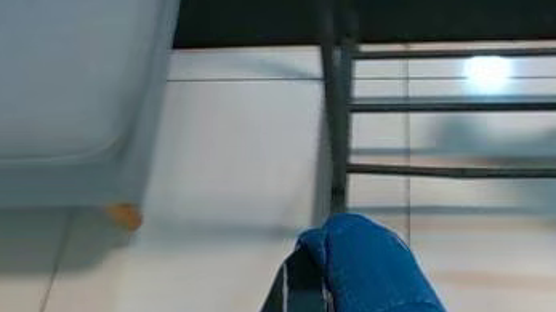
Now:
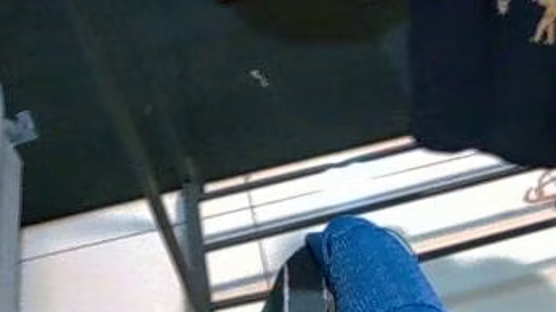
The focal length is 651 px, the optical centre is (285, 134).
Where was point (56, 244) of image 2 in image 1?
[203, 71]
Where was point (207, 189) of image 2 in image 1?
[363, 49]
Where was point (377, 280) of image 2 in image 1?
on the gripper
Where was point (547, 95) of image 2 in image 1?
out of view
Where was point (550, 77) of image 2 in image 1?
out of view
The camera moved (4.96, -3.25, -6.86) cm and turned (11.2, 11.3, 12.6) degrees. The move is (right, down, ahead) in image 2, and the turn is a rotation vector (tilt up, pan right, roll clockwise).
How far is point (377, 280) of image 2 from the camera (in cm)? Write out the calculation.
Match in image 1: it moves with the camera, so can't triangulate
Depth by eye ≈ 8.5 cm
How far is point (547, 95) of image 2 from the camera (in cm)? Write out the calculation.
Match in image 1: out of view, so can't triangulate
Depth by eye ≈ 73.5 cm
